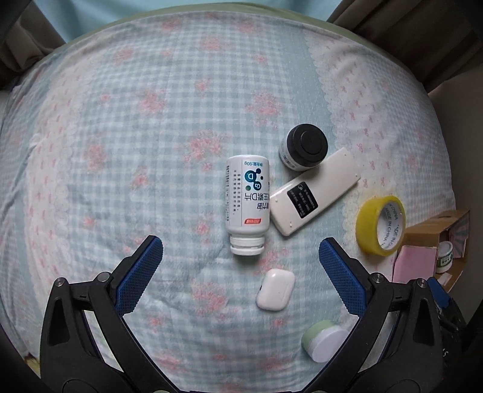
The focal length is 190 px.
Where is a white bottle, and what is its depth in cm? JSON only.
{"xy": [247, 189], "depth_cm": 18.7}
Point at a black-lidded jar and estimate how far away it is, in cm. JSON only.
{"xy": [304, 147], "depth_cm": 20.3}
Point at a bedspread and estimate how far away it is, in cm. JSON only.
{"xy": [119, 134], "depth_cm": 21.7}
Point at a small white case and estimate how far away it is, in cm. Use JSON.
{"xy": [277, 285], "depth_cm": 20.3}
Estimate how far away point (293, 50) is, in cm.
28.3
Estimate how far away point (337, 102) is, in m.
0.276
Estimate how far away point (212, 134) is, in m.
0.235
